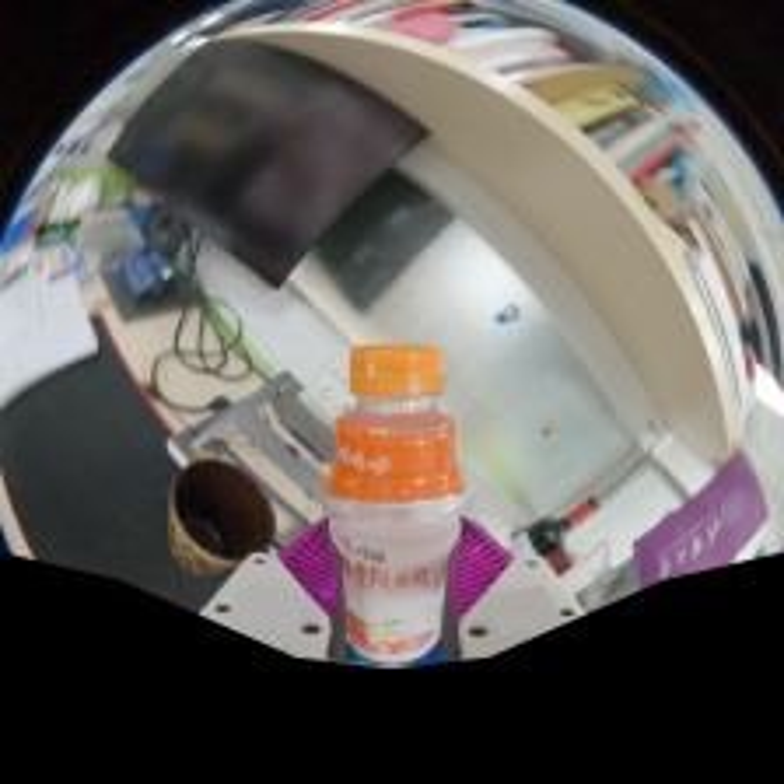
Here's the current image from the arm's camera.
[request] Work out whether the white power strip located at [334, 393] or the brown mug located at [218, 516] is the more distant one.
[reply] white power strip
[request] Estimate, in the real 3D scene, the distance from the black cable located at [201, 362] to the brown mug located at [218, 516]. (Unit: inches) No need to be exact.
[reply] 10
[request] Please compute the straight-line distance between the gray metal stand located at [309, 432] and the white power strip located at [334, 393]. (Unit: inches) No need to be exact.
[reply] 3
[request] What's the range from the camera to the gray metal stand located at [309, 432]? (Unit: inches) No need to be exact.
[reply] 17
